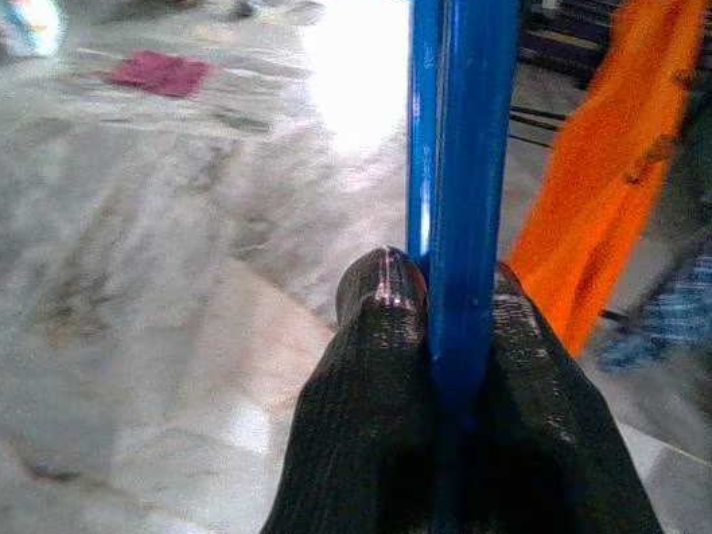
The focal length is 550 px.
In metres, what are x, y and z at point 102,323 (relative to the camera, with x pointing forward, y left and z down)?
(0.986, 0.446, 0.100)

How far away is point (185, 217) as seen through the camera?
120.4 centimetres

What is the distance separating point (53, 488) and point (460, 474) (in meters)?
0.922

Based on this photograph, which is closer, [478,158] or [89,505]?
[478,158]

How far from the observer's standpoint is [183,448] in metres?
0.857

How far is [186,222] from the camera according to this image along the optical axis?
1191mm

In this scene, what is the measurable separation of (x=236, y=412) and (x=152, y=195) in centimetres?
58.3

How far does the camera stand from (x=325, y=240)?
1.208 meters

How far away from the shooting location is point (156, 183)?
127.0 cm

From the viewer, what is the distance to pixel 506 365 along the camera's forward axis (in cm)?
6.2

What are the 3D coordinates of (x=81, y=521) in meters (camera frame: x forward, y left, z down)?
(0.789, 0.384, 0.356)

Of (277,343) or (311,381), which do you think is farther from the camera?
(277,343)

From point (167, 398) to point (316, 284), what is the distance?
0.354 m

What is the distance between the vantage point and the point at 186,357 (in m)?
0.958

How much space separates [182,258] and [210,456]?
1.391 feet

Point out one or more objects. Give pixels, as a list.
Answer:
- blue hanger (462, 141)

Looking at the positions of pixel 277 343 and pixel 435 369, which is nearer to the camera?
pixel 435 369

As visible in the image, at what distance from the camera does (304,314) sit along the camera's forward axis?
1053mm
